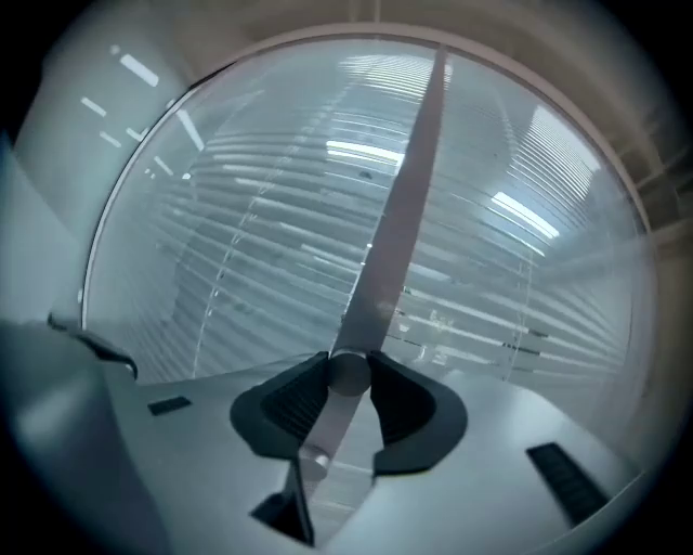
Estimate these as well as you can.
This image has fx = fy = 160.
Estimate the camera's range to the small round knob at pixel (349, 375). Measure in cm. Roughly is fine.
10 centimeters

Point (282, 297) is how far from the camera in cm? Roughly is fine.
16 centimeters

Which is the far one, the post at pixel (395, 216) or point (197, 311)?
point (197, 311)

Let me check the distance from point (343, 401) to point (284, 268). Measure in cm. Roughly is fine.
14 centimeters

